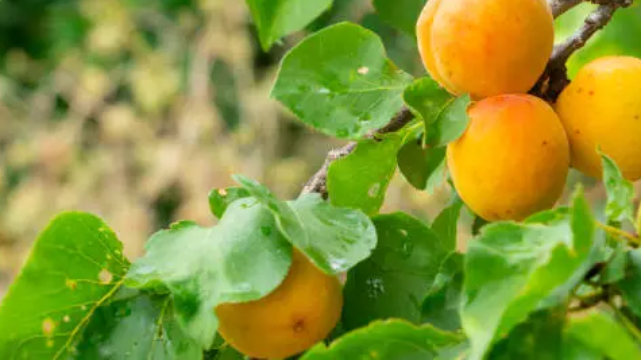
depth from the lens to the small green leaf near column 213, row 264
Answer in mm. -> 501 millimeters
